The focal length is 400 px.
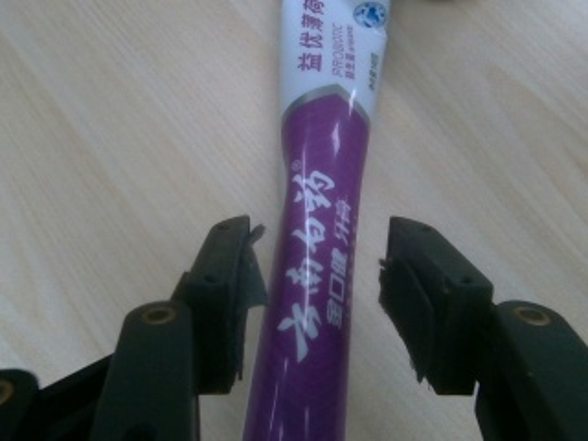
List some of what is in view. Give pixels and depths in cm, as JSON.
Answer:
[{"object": "toothpaste tube", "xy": [320, 267], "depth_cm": 9.6}]

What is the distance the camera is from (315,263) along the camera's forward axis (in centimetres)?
9.6

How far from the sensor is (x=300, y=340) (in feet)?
0.28

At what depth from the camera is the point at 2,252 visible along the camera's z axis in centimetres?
14.1

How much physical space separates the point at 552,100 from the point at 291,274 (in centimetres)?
14.5

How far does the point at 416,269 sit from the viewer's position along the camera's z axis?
83 mm

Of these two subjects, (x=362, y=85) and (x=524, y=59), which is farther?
(x=524, y=59)

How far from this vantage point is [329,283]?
96mm

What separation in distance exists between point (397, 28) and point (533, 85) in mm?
61

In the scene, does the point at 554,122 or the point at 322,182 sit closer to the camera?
the point at 322,182

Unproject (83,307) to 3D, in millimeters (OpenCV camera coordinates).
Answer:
(-75, 31, 139)

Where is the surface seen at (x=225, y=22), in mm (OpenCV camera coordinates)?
(-29, -83, 165)

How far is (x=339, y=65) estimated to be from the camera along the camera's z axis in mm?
136

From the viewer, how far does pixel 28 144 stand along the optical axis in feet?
0.49

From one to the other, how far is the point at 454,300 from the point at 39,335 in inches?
5.38

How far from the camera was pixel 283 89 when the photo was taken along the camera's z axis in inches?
5.51

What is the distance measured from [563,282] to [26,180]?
205mm

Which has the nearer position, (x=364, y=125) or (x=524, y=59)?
(x=364, y=125)
